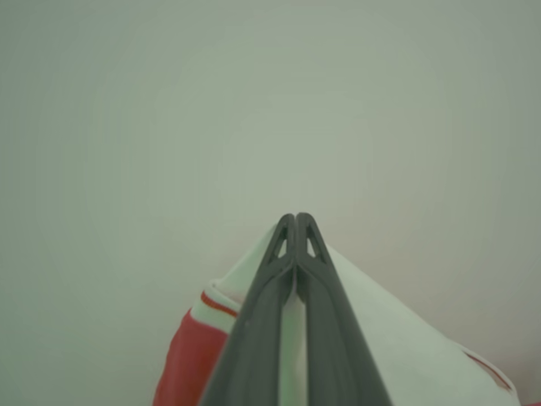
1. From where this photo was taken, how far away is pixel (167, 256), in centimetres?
26.0 cm.
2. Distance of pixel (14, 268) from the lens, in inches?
8.1 in.
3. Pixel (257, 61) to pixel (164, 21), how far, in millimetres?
82 mm.
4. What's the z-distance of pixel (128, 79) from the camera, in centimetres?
23.4 cm.
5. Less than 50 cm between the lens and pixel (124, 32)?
Yes.
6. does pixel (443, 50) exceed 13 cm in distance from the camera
Yes.
